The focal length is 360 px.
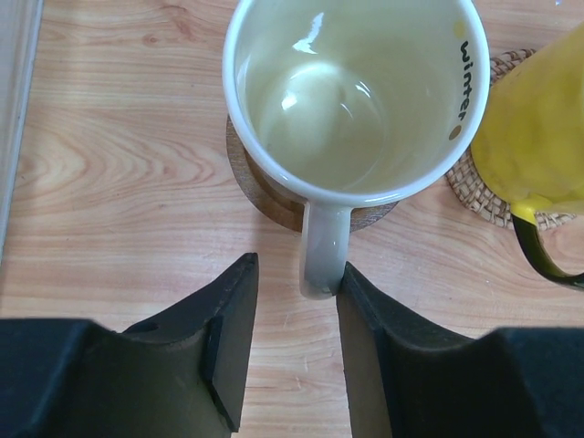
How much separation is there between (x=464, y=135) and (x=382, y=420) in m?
0.08

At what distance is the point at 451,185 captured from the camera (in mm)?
211

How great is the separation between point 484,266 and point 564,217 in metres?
0.06

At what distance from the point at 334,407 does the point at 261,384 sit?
0.152 feet

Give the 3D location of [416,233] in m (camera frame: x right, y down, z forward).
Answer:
(0.071, 0.006, 0.212)

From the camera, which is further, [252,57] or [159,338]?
[252,57]

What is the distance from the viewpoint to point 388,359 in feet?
0.20

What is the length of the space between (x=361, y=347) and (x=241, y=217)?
0.437 feet

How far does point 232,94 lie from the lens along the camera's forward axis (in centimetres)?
9.9

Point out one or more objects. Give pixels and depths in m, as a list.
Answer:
- cream cup [351,91]: 0.180 m
- dark brown coaster [260,193]: 0.197 m
- woven coaster [482,196]: 0.209 m

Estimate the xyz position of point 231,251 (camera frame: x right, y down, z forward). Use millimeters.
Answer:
(-38, 17, 206)

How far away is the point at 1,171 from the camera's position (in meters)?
0.19

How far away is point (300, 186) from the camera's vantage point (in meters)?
0.10

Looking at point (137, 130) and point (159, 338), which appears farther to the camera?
point (137, 130)

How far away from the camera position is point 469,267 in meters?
0.21

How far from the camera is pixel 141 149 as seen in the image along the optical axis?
20.1 centimetres

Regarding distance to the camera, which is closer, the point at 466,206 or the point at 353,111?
the point at 353,111

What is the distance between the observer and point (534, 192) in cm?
16.9
